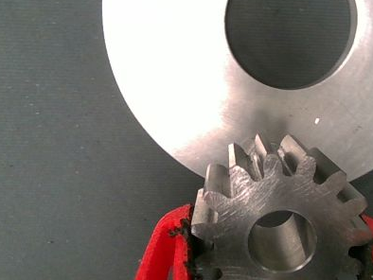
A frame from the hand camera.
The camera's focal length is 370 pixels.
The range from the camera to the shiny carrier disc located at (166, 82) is 13.9 centimetres.
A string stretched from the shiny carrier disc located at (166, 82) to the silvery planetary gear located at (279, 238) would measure 7.3 centimetres.
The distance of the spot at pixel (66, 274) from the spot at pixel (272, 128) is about 10.8 centimetres.
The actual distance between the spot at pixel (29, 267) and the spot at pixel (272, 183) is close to 12.8 centimetres.
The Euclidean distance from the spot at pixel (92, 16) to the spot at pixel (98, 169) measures 5.9 centimetres.
